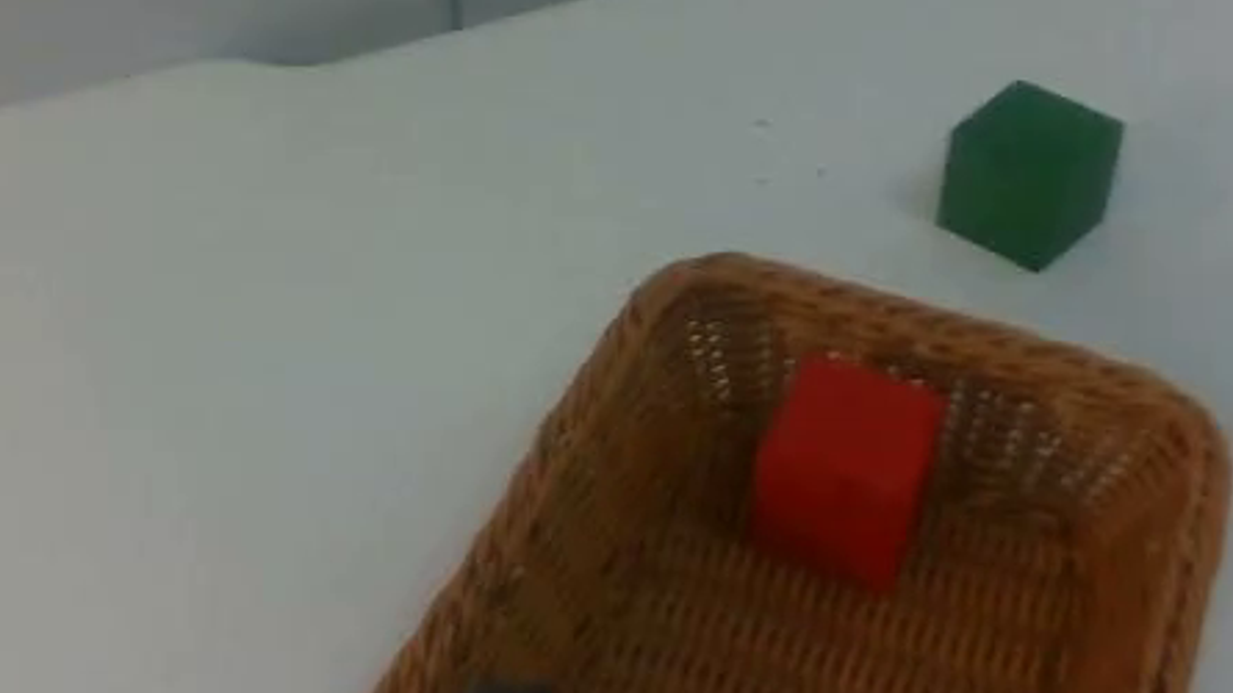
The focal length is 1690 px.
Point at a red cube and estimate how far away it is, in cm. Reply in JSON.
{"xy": [846, 467], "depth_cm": 52.8}
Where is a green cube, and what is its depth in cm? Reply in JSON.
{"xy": [1032, 176], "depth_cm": 66.7}
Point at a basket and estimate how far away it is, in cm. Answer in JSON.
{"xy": [519, 519], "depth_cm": 51.7}
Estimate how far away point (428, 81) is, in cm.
80.8
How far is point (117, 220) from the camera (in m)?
0.734
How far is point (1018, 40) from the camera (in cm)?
81.9
